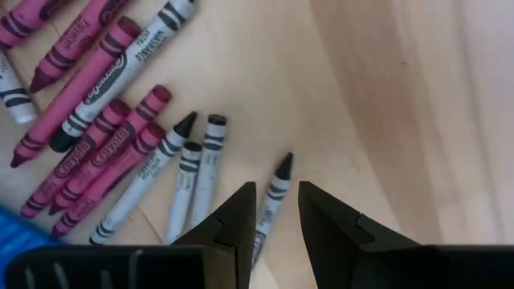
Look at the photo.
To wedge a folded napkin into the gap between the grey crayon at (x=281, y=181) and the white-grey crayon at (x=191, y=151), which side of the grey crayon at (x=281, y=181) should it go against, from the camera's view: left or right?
left
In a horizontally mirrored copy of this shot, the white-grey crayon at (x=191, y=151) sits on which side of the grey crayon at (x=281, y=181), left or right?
right
